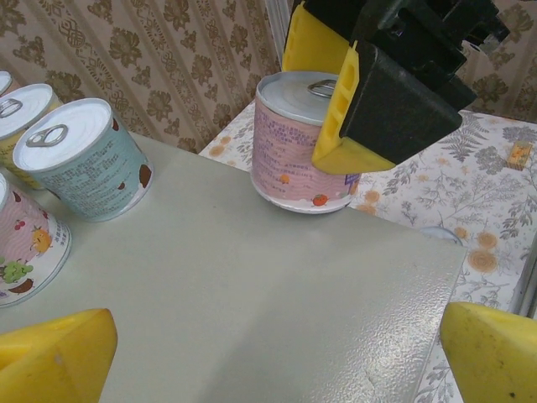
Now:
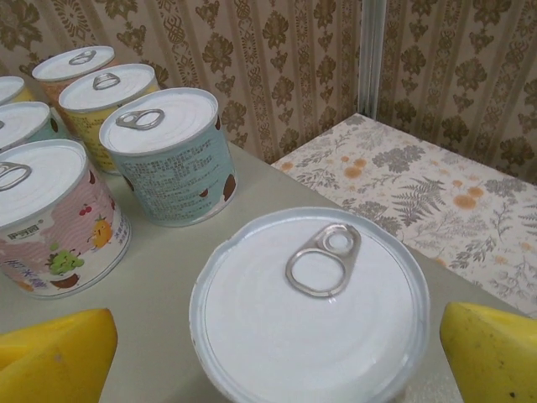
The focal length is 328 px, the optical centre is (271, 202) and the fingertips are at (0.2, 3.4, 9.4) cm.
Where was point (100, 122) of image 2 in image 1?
[13, 148]
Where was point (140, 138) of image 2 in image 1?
[50, 153]
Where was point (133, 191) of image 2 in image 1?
[60, 199]
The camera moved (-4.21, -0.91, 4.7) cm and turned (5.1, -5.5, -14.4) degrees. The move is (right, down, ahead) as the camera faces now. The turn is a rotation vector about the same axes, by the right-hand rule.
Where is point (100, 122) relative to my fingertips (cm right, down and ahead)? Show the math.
Match in image 1: (13, 148)
Lens distortion: small
Without the rotation = (13, 148) rotated by (-5.1, 5.5, 14.4) degrees = (80, 126)
Shift in x = 80 - 100 = -20 px
Pixels from centre = 80 - 271 = -191 px
Depth = (focal length * move right - pixels from centre * move ahead) / shift = (328 * (-4.21) - (-191) * 4.7) / (-20) = (-1380.88 - (-897.7)) / (-20) = -483.18 / (-20) = 24.2 cm
Right of the camera = (x - centre x) * depth / focal length = (100 - 271) * 24.2 / 328 = -12.6 cm
Down from the camera = (y - centre y) * depth / focal length = (122 - 202) * 24.2 / 328 = -5.9 cm
Offset = (right, down, depth) - fingertips = (-12.6, -5.9, 24.2) - (0.2, 3.4, 9.4) = (-12.8, -9.3, 14.8) cm
If I closed now, would that point be between the fingertips? no
